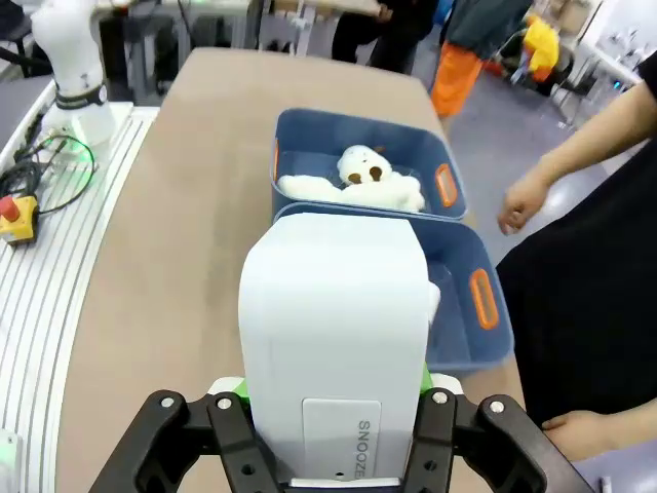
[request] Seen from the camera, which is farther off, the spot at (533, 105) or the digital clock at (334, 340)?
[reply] the spot at (533, 105)
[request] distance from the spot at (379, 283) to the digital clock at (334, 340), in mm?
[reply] 18 mm
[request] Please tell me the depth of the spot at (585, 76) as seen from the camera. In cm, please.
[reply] 234.5 cm
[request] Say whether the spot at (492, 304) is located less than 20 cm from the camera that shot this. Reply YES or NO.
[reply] NO
